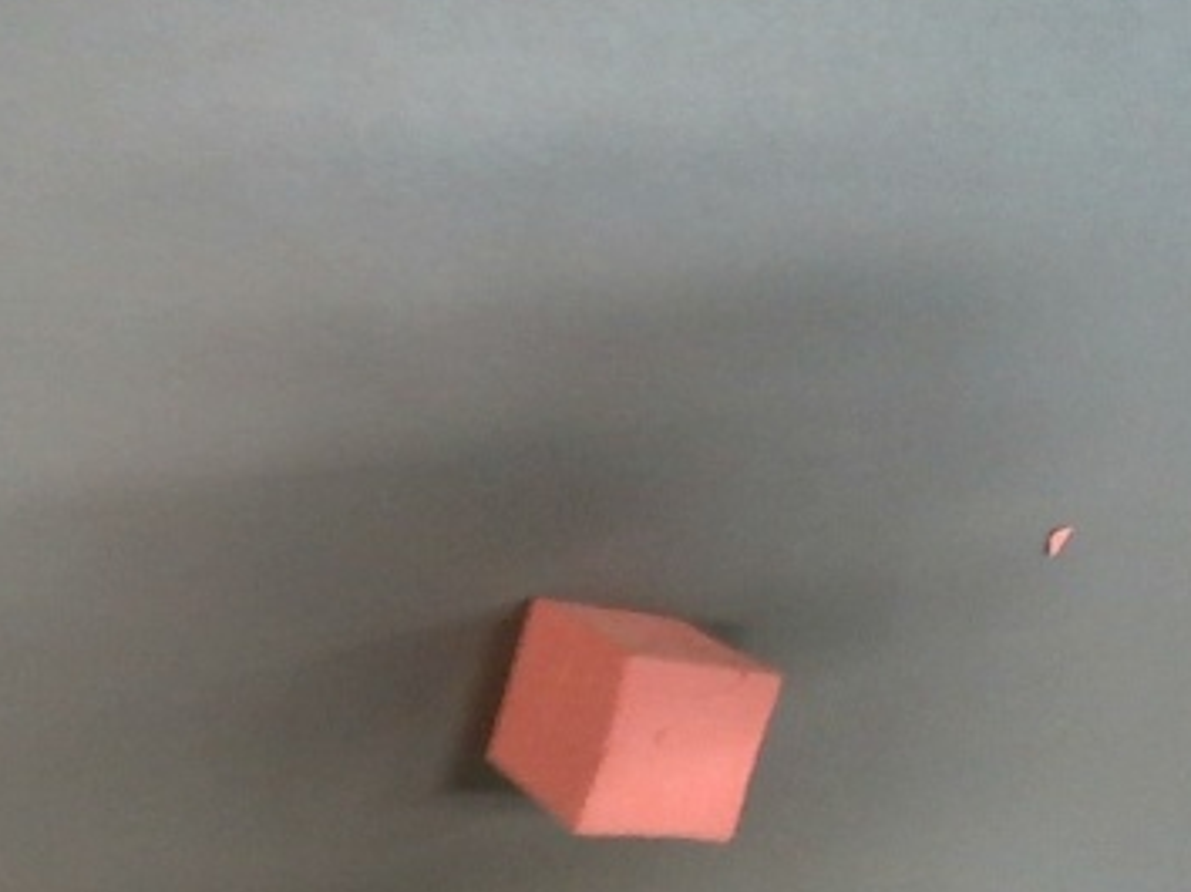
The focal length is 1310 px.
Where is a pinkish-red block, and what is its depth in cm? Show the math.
Pixel: (637, 715)
Edge pixels: (507, 693), (754, 761)
Apparent size = sqrt((754 - 507)^2 + (761 - 693)^2) = 256 px
Real size ≈ 8.3 cm
Distance = focal length * real size / apparent size = 1310 * 8.3 / 256 = 42.5 cm
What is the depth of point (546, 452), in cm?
43.3
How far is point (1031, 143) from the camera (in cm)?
47.9
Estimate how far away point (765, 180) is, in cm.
43.9
